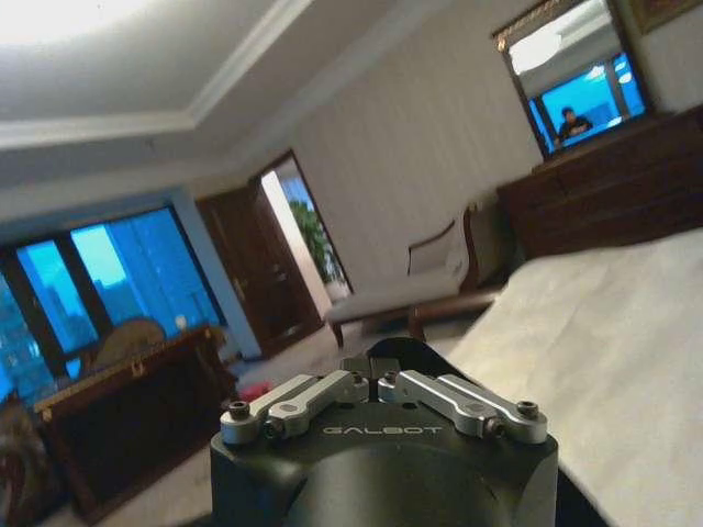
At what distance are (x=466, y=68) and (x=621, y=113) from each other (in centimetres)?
110.9

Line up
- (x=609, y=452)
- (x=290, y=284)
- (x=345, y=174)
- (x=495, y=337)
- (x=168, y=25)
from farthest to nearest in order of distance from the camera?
(x=290, y=284), (x=345, y=174), (x=168, y=25), (x=495, y=337), (x=609, y=452)

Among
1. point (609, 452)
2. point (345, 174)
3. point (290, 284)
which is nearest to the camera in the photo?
point (609, 452)

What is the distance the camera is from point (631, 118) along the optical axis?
265.6 centimetres

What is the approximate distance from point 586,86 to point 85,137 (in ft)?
11.702

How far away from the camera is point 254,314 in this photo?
485.7 centimetres

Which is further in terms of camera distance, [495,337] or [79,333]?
[79,333]

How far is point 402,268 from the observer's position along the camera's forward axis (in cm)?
416.8

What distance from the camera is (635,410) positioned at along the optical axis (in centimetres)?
55.0

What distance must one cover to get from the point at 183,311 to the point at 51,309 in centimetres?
133.8

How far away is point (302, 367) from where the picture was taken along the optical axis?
12.853 feet

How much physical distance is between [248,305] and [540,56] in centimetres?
361.4

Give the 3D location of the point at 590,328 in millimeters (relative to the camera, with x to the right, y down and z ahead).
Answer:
(466, 119, 818)

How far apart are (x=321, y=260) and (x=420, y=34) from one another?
115.42 inches

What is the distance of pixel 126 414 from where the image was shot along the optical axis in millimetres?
2757

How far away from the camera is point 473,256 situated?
289.5cm

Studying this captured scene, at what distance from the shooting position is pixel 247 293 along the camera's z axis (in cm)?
485.4

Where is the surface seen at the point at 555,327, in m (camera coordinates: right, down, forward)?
(0.432, 0.126, 0.887)

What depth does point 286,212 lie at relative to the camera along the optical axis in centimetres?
532.2

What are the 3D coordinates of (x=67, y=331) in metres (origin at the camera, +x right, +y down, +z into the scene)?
(-2.874, 0.662, 4.387)

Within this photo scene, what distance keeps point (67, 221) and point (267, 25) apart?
9.705 ft

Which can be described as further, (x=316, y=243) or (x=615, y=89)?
(x=316, y=243)
